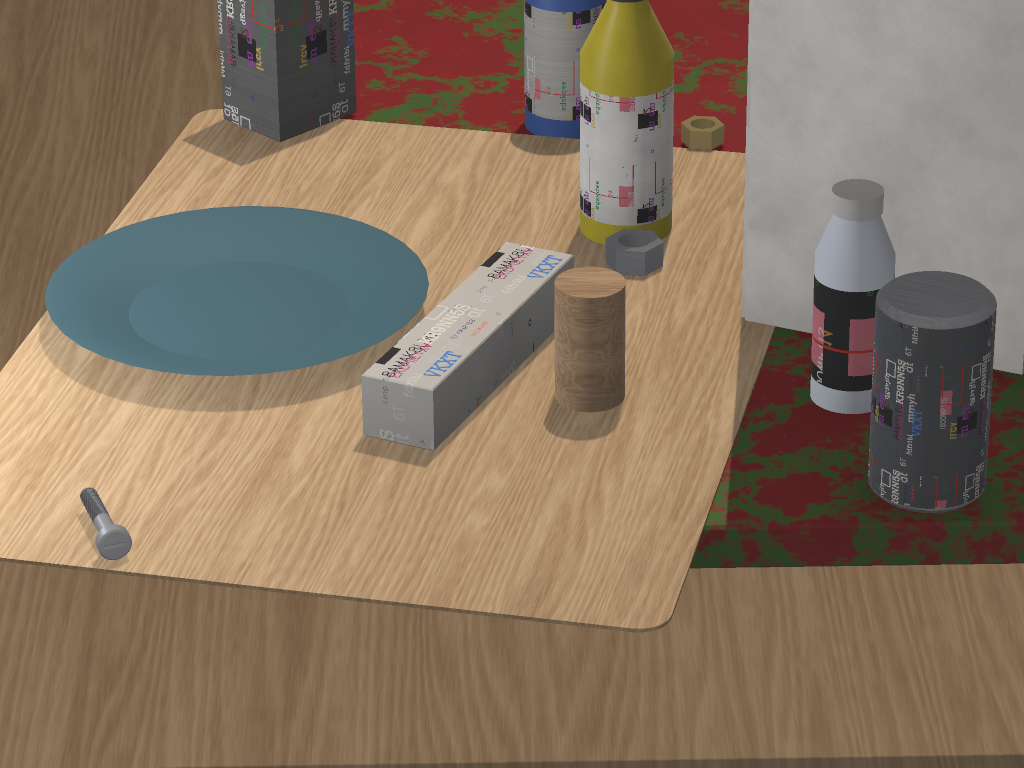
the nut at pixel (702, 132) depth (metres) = 2.4
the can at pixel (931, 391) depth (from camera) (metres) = 2.0
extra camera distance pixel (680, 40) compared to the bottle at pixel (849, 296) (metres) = 0.5
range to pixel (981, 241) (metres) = 2.1
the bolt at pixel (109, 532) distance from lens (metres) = 2.0
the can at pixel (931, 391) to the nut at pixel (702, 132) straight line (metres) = 0.5
